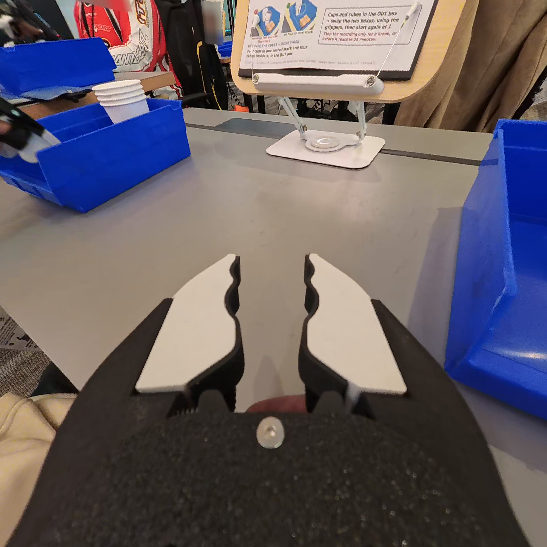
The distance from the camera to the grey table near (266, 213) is 35 cm.
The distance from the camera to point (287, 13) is 35 cm.
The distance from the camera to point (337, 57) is 34 cm.
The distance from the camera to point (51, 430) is 25 cm.
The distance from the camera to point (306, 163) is 46 cm.
